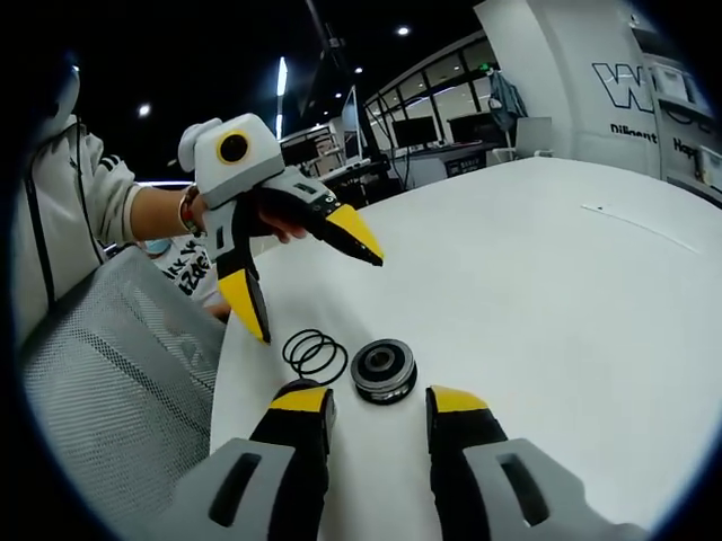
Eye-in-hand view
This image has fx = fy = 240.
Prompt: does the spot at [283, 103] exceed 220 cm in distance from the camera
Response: Yes

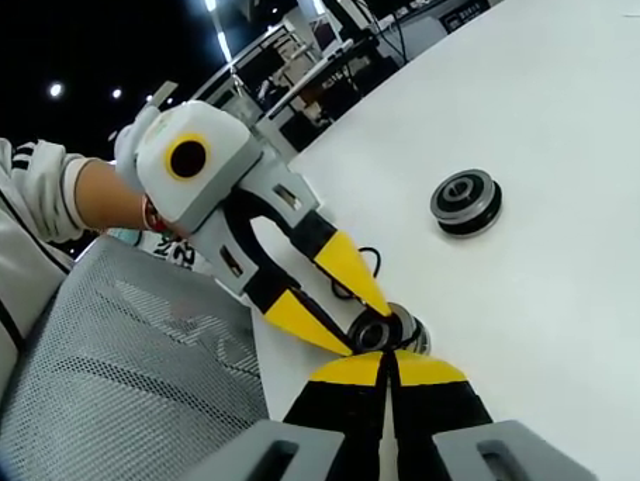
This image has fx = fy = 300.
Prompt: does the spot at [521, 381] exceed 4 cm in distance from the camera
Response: Yes

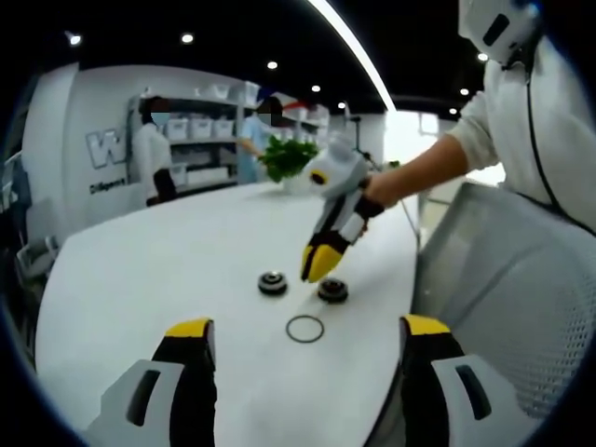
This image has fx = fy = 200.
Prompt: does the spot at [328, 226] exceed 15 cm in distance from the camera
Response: Yes

